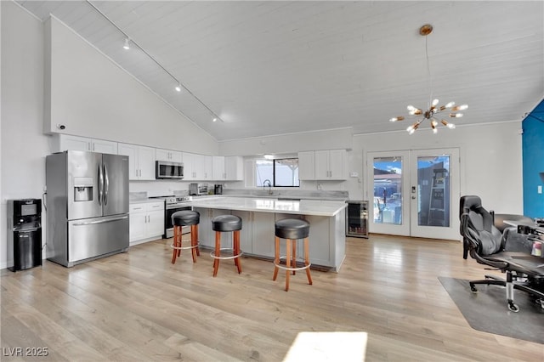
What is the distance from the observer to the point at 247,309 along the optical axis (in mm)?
2201

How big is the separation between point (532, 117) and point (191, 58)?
6.25m

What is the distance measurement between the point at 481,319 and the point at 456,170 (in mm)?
3754

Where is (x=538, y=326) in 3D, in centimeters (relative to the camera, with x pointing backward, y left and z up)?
(-195, -239, -131)

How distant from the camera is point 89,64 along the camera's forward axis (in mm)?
3947

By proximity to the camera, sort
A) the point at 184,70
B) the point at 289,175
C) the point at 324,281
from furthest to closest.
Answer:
the point at 289,175
the point at 184,70
the point at 324,281

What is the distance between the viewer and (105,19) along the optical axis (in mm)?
3428

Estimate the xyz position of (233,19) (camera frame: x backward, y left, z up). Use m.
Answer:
(-3.03, 0.54, 2.24)

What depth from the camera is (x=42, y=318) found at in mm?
2062

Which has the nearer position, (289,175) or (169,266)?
(169,266)

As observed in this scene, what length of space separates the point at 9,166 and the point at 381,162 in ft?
23.1

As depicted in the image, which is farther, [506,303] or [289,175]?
[289,175]

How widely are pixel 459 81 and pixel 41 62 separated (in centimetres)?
683

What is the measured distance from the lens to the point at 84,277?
117 inches

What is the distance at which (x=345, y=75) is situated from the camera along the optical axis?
3.71m

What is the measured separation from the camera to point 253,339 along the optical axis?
1.80 m

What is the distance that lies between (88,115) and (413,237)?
7.17 metres

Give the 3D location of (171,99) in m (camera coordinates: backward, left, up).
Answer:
(-5.27, 2.44, 1.97)

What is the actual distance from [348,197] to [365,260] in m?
2.29

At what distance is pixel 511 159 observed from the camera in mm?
4398

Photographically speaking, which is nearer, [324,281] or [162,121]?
[324,281]

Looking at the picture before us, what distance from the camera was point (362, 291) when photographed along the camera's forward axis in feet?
8.45

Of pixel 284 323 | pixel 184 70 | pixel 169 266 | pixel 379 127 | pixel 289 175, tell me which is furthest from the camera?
pixel 289 175
